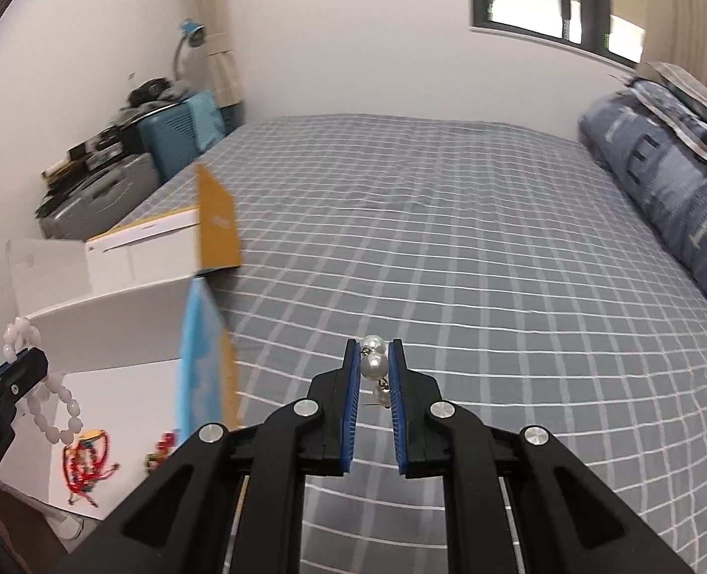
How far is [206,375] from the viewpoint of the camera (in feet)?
0.765

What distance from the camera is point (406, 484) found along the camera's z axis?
0.227 meters

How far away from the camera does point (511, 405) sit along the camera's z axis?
268 mm

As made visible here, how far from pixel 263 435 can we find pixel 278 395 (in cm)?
25.9

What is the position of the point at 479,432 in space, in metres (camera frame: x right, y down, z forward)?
(0.030, 0.036, 0.064)

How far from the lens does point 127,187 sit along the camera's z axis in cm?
75.4

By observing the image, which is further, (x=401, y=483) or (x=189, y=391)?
(x=401, y=483)

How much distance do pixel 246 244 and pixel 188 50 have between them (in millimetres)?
1194

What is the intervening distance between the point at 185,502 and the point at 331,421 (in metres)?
0.044

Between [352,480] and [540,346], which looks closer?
[352,480]

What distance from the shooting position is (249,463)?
6.4cm

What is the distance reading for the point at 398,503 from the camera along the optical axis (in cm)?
21.4

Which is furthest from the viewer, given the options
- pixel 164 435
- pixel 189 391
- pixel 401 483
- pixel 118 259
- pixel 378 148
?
pixel 378 148

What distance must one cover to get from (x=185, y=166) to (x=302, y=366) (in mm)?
1017

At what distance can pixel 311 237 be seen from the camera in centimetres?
54.5

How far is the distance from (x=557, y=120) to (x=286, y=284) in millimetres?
1134

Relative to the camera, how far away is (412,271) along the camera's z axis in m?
0.454

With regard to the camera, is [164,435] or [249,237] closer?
[164,435]

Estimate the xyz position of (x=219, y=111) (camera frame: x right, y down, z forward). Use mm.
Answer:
(-582, -727, 1046)

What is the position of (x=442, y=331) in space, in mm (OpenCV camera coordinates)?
(108, 55, 358)

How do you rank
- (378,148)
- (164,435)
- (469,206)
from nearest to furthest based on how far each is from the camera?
(164,435), (469,206), (378,148)

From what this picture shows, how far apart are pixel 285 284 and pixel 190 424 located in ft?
0.946

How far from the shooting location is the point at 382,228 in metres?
0.555
